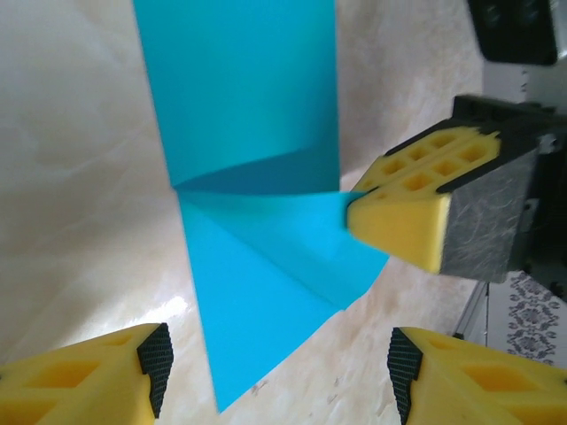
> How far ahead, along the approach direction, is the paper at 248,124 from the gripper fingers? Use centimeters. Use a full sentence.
The remaining forward travel before the fingers are even with the paper at 248,124 is 7.6cm.
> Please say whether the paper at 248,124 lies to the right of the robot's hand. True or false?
False
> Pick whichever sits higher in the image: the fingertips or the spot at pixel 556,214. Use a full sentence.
The spot at pixel 556,214 is higher in the image.
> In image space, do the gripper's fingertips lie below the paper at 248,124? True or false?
True.
